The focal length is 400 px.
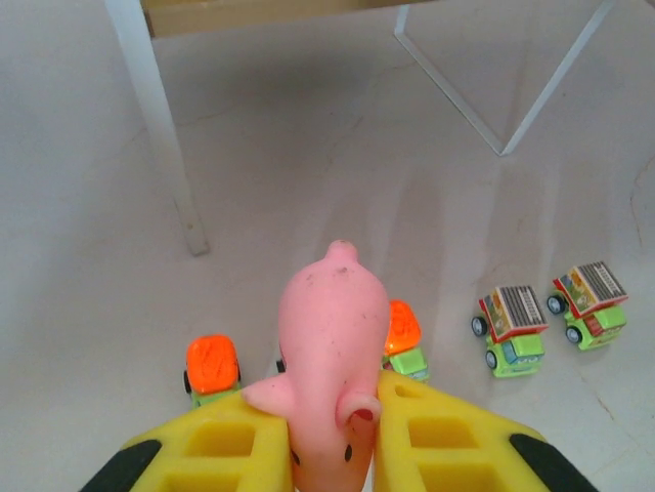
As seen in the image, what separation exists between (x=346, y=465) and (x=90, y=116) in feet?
1.195

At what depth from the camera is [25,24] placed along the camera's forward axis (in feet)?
1.283

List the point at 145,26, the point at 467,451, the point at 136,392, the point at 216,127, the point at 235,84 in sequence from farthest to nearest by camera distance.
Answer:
the point at 235,84 > the point at 216,127 > the point at 136,392 > the point at 145,26 > the point at 467,451

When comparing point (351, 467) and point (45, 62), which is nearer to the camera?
point (351, 467)

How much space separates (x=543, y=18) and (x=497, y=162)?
0.307m

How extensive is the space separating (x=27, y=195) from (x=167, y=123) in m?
0.175

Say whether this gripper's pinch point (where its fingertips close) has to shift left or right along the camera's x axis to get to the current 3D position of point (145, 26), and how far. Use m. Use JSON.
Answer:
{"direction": "left", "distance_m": 0.070}

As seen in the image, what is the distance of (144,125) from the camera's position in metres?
0.337

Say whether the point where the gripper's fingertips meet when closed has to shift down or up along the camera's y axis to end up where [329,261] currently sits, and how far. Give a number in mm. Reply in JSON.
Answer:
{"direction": "up", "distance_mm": 31}

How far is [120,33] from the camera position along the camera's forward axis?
14.9 cm

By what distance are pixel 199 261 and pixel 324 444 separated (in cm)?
22.3

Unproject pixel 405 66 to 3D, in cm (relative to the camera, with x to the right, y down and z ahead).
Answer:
(8.3, -19.2, 43.0)

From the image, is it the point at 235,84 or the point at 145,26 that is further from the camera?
the point at 235,84

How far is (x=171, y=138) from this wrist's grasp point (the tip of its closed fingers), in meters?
0.152

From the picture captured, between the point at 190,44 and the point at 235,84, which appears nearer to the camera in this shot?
the point at 235,84

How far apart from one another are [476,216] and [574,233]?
0.084 m

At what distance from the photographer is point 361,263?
0.289 m

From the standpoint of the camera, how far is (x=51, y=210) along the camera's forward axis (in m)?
0.282

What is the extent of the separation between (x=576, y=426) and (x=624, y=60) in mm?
471

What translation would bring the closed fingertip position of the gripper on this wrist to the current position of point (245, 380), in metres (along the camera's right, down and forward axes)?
(-0.050, 0.045, 0.143)

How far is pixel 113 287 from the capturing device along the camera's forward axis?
10.13 inches

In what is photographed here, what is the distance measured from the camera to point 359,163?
34.3 centimetres

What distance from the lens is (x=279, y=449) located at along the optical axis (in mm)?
61

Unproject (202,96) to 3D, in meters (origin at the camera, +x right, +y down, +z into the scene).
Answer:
(-0.115, -0.135, 0.366)

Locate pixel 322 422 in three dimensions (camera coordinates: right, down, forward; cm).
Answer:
(-0.1, 3.1, 7.1)

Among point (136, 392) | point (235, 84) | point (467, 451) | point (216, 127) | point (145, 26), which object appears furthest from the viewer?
point (235, 84)

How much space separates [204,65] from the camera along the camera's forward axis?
391mm
